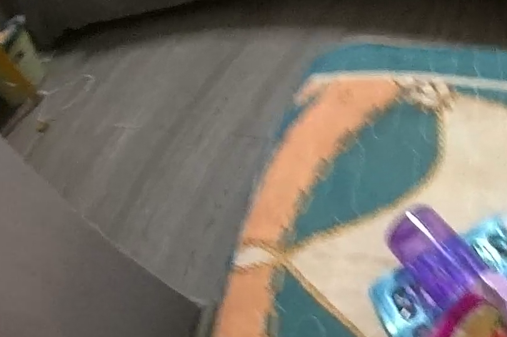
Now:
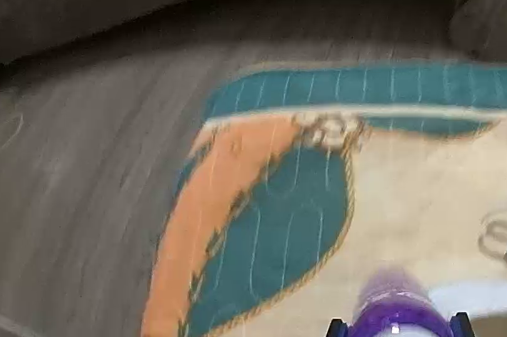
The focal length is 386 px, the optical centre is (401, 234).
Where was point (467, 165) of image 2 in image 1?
out of view
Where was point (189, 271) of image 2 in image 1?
[296, 188]
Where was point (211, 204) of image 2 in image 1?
[320, 138]
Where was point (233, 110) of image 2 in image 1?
[340, 69]
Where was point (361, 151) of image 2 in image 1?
[451, 111]
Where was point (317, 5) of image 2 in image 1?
[392, 0]
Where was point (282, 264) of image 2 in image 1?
[381, 189]
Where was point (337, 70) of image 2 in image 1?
[430, 48]
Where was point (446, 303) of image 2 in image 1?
out of view
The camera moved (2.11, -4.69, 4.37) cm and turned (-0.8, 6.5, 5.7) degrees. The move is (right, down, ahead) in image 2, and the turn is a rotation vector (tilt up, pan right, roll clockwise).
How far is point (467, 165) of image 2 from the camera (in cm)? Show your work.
Match in image 1: out of view, so can't triangulate
Depth ≈ 23.5 cm
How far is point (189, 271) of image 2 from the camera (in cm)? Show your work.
Match in image 1: (296, 188)
Lens distortion: too large to triangulate
Depth ≈ 19.7 cm
